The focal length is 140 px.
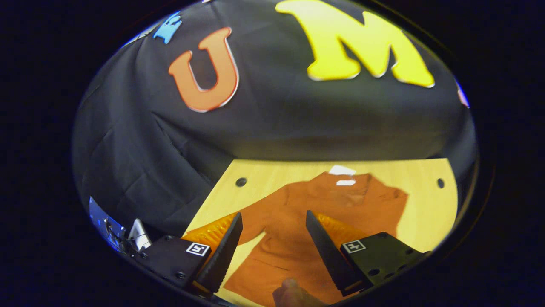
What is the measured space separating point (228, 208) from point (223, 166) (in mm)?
350

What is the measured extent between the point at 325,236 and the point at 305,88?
1.225 feet

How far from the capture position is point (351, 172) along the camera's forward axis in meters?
0.445

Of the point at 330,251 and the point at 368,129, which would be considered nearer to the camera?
the point at 330,251

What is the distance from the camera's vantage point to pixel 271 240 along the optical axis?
1.070ft

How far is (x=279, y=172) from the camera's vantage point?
0.571 meters

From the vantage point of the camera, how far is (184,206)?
0.732 meters

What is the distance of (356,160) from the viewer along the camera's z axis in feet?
1.524

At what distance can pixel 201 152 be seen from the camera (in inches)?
28.42

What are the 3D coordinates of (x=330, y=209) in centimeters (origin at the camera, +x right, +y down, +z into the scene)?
(17.3, 18.1, 36.1)

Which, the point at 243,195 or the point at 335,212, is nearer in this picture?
the point at 335,212

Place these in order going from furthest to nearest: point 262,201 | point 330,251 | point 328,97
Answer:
1. point 262,201
2. point 328,97
3. point 330,251

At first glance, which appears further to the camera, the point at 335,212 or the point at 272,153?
the point at 272,153

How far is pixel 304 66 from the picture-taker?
0.904 feet

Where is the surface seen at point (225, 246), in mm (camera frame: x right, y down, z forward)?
(-38, 81, 82)

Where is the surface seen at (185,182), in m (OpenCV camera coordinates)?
(-0.557, 0.182, 0.725)

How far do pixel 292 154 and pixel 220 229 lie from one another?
468 mm

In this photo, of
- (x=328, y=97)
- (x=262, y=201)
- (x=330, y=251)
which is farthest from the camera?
(x=262, y=201)

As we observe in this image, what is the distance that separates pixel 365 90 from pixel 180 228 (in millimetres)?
1258

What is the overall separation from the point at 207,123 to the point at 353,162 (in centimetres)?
63.3

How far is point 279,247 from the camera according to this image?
0.299 m

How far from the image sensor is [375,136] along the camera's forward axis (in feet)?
1.141

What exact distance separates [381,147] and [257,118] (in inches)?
18.00
